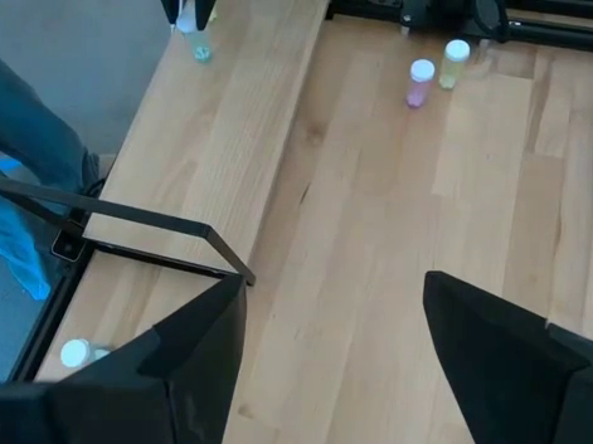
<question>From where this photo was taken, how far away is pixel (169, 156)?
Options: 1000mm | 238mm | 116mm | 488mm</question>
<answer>488mm</answer>
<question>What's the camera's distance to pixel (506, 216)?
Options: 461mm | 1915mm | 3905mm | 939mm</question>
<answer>461mm</answer>
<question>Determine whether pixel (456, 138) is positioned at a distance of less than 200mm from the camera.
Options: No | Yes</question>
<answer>No</answer>
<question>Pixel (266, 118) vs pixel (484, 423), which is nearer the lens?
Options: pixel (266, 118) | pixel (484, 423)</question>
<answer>pixel (484, 423)</answer>
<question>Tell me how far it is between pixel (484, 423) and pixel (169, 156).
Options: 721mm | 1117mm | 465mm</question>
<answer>465mm</answer>
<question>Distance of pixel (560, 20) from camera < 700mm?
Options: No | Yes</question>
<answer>Yes</answer>
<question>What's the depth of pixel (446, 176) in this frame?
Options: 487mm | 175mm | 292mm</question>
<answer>487mm</answer>
